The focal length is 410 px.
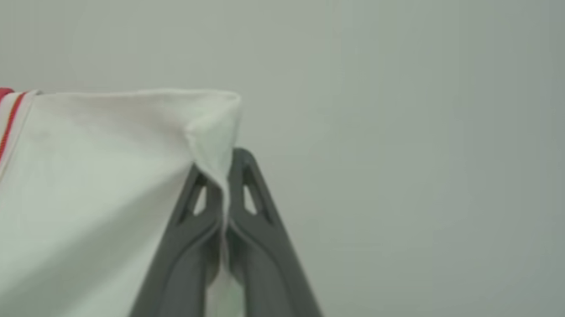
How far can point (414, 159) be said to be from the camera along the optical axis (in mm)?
401

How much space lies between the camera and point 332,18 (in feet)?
1.18

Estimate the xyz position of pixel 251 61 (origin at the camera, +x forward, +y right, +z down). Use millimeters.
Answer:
(368, -28, -88)

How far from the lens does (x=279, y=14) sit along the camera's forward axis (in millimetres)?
356

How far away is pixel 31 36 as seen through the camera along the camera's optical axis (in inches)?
10.58

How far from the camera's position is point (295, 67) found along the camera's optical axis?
1.224 ft

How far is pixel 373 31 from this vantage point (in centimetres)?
36.5

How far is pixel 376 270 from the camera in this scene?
0.42m

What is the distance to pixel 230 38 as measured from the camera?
0.36 metres

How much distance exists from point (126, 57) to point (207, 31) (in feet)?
0.26

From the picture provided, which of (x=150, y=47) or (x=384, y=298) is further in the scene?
(x=384, y=298)

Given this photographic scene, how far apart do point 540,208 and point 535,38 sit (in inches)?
6.05

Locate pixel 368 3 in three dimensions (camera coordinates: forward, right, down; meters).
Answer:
(0.358, 0.072, -0.133)

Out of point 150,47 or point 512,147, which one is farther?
point 512,147

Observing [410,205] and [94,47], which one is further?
[410,205]

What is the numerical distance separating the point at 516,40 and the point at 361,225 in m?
0.21

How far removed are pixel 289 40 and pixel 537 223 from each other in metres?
0.28

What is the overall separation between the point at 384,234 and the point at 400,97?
0.13 meters

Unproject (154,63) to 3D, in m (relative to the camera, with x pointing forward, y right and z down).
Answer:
(0.330, -0.107, -0.081)

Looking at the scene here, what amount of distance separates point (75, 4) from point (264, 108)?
0.609 feet

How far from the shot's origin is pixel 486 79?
14.84 inches
